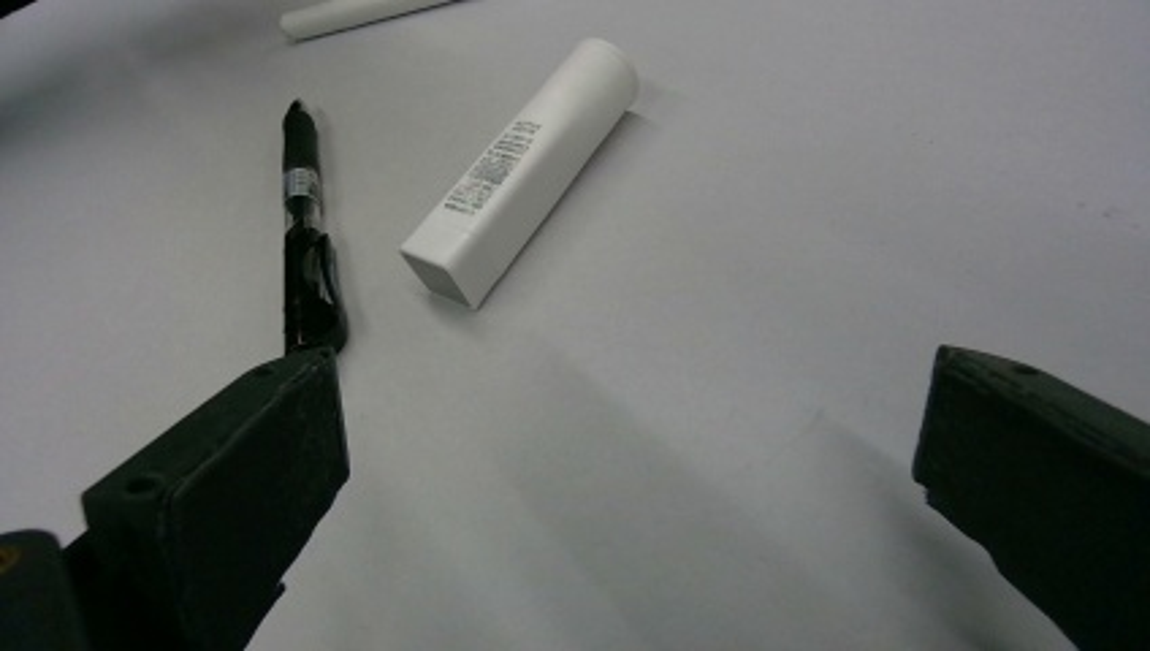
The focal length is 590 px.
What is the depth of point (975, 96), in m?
0.159
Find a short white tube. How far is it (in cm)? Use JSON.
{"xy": [462, 250], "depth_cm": 14.7}
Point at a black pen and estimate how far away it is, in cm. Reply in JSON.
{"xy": [313, 305], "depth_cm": 16.3}
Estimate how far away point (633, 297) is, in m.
0.148
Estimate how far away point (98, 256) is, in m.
0.223
